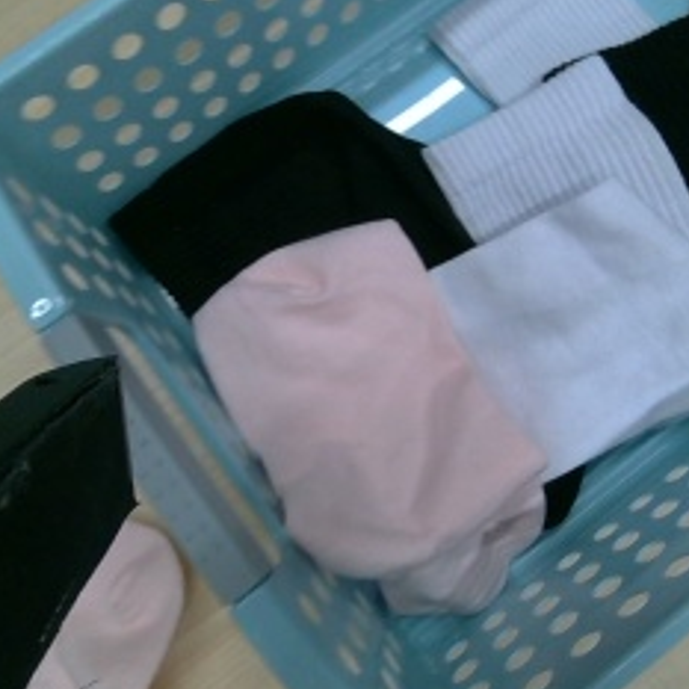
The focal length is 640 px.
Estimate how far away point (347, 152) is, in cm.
22.8
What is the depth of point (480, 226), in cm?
22.6
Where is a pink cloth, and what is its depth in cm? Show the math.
Pixel: (403, 459)
Opposite edges: (266, 255), (483, 601)
Apparent span = √((483 - 266)² + (601 - 255)²) = 408 px
True span ≈ 13.4 cm
Depth = focal length × true span / apparent span = 640 × 13.4 / 408 = 21.0 cm
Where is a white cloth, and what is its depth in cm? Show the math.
Pixel: (616, 329)
Opposite edges: (577, 199), (686, 412)
Apparent span = √((686 - 577)² + (412 - 199)²) = 239 px
True span ≈ 7.9 cm
Depth = focal length × true span / apparent span = 640 × 7.9 / 239 = 21.2 cm
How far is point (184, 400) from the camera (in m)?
0.183
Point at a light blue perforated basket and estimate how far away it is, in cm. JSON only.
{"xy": [90, 110], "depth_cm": 19.0}
